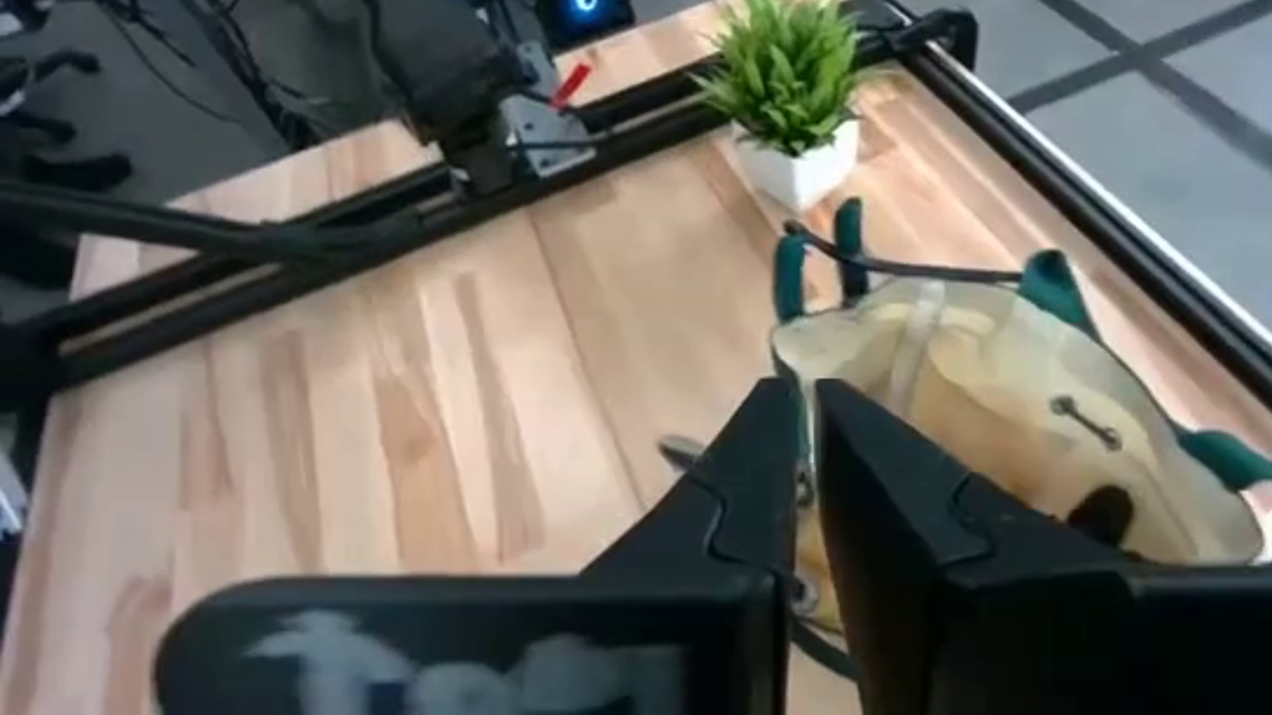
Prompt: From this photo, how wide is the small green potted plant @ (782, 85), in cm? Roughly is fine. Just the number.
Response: 9

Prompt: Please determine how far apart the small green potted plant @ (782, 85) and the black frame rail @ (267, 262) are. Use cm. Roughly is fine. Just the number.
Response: 39

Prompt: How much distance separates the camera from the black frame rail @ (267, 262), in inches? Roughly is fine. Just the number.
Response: 22

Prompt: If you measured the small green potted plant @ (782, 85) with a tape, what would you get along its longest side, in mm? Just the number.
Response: 141

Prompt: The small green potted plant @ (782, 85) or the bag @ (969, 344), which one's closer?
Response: bag

